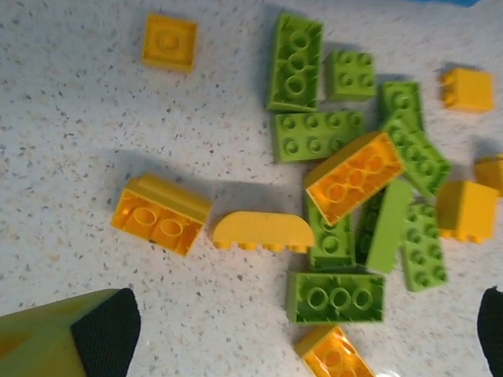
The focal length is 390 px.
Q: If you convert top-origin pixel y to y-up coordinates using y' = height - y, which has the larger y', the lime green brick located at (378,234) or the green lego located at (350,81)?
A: The green lego
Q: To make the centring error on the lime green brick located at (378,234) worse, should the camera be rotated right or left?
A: Left
